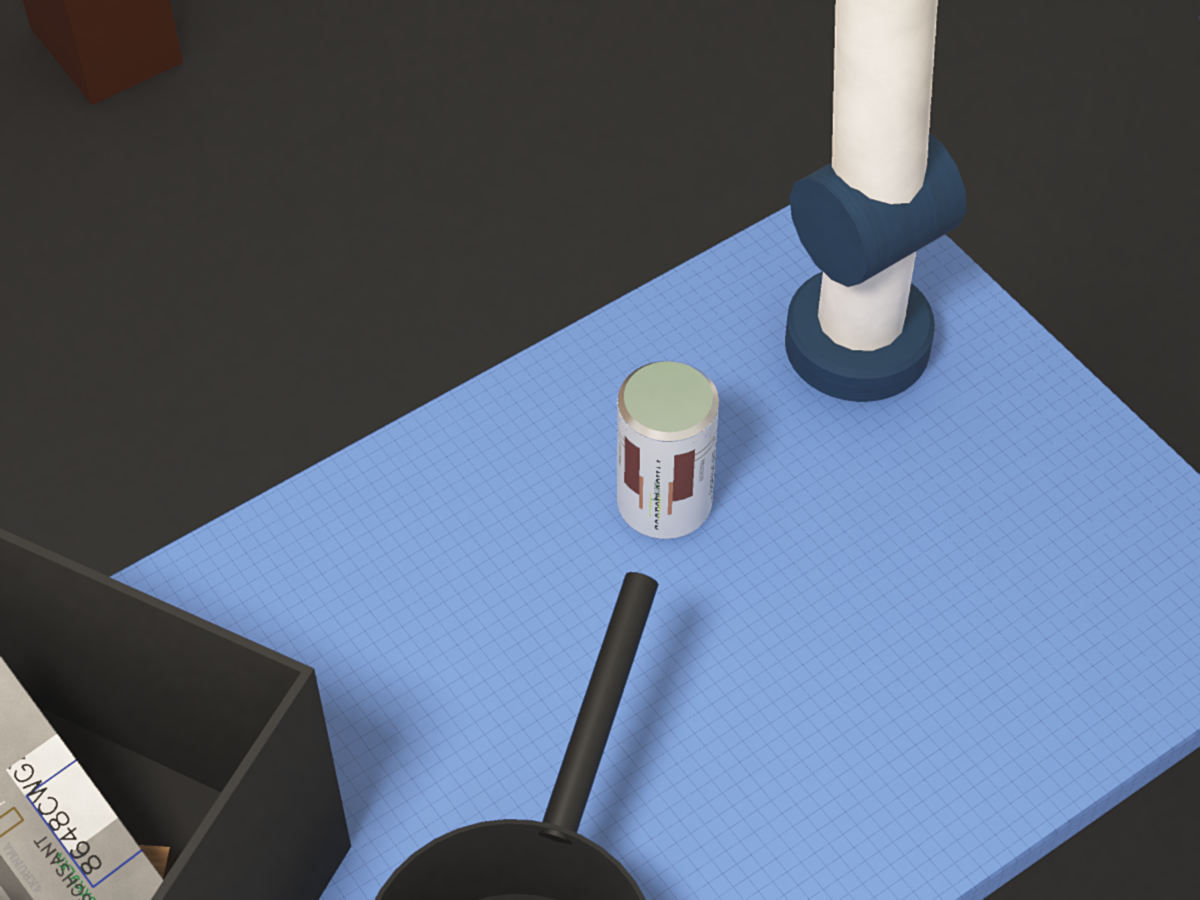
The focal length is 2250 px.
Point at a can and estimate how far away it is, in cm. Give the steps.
Location: (666, 448)
Edge pixels: (617, 450), (715, 450)
Apparent size = 715 - 617 = 98 px
Physical size: about 6.5 cm
Distance from the camera = focal length * physical size / apparent size = 2250 * 6.5 / 98 = 149.2 cm
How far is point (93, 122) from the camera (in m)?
3.028
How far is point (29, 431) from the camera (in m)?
2.725
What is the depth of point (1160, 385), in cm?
276.1
